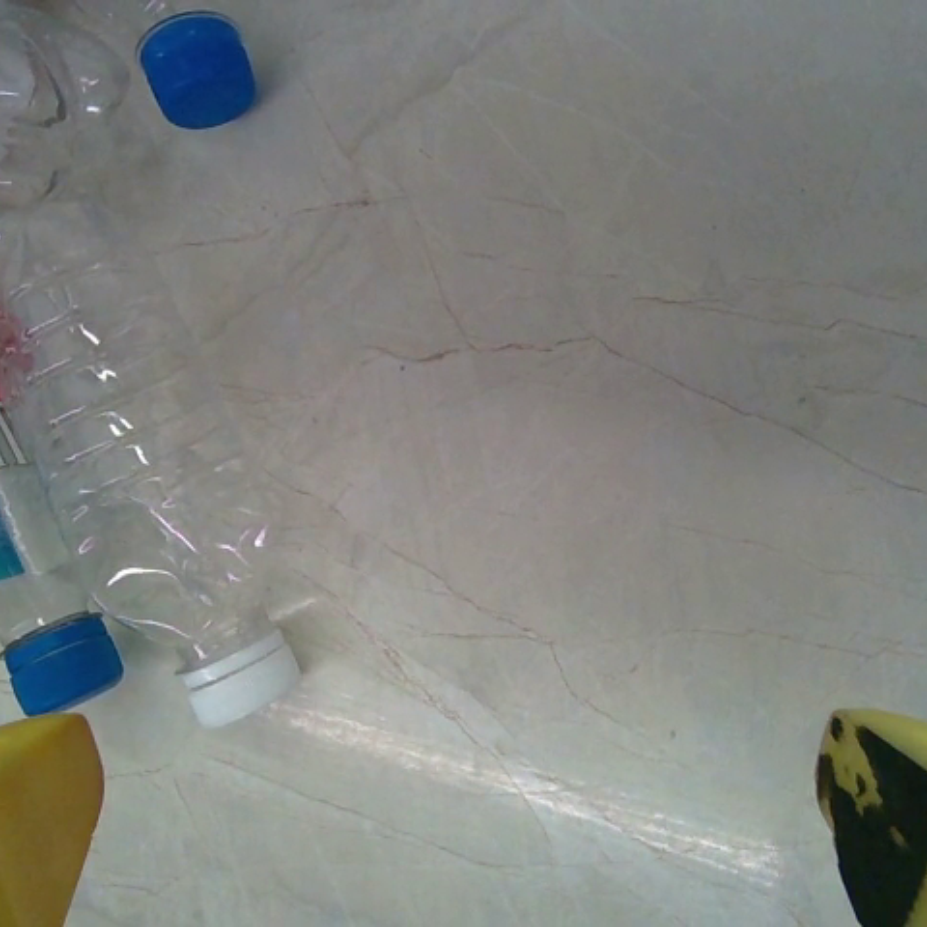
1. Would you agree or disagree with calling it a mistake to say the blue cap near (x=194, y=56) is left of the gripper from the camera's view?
disagree
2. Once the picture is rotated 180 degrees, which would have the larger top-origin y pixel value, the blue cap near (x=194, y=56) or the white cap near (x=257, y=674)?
the blue cap
